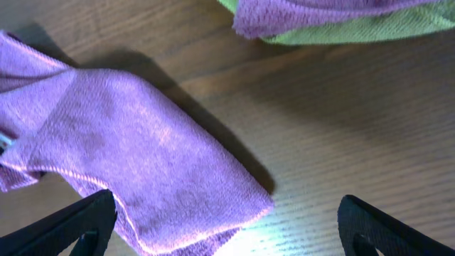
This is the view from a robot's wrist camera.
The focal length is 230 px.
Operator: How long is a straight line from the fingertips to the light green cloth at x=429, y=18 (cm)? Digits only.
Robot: 16.5
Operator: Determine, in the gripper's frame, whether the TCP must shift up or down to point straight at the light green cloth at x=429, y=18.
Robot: up
